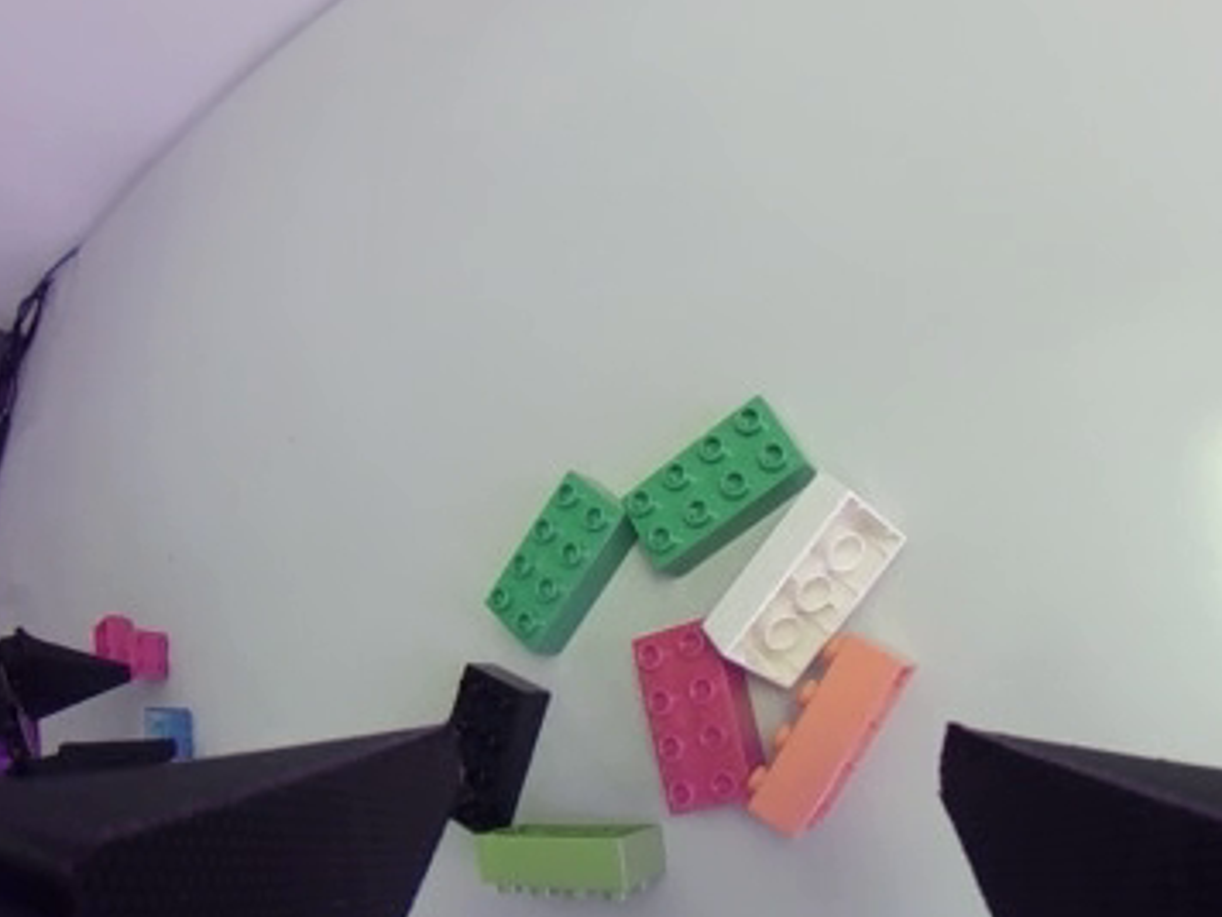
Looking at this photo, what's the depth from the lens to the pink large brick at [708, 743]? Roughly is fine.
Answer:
25 centimetres
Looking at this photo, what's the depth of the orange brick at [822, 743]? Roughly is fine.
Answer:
22 centimetres
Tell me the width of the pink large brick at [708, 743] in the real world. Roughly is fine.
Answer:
4 centimetres
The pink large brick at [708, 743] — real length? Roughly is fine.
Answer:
6 centimetres
